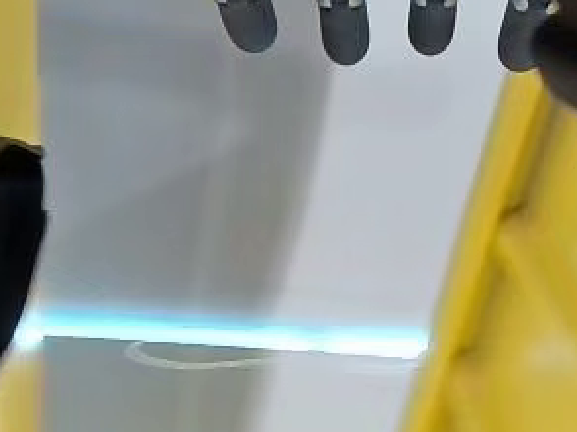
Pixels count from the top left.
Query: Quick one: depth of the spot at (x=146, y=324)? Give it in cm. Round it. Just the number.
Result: 103
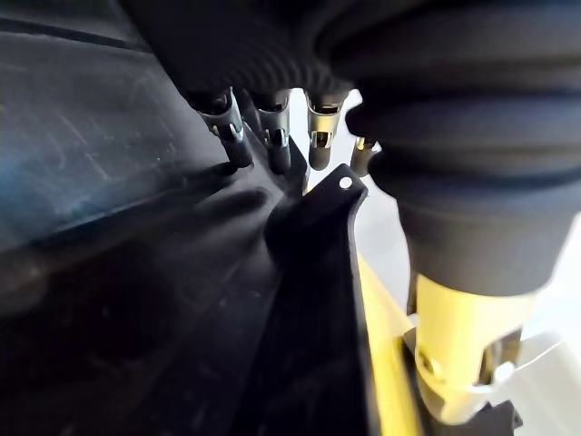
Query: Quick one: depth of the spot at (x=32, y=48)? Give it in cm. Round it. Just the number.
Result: 12
